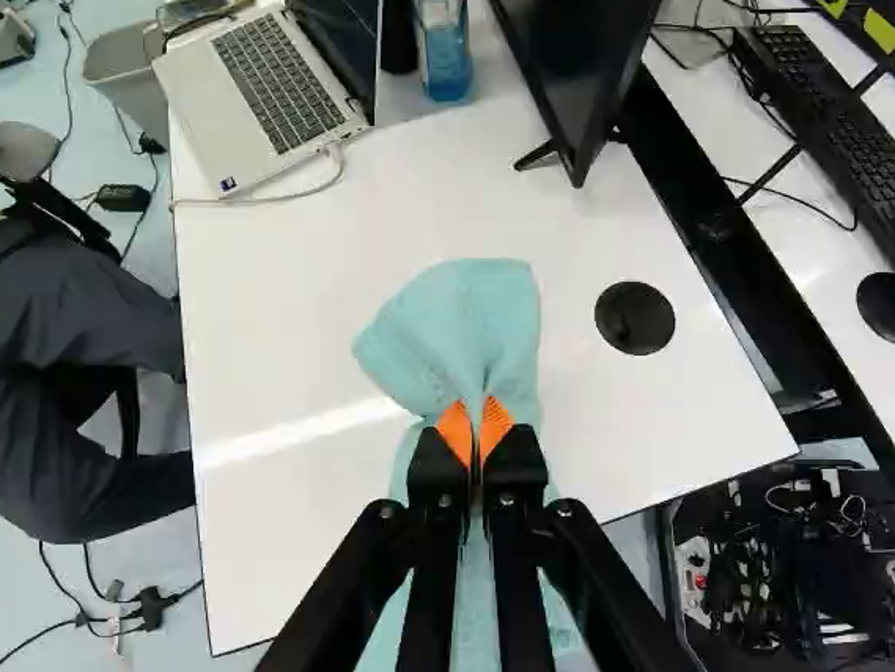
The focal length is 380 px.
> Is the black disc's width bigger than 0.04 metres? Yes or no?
yes
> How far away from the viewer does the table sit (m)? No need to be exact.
0.44
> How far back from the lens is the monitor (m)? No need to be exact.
0.35
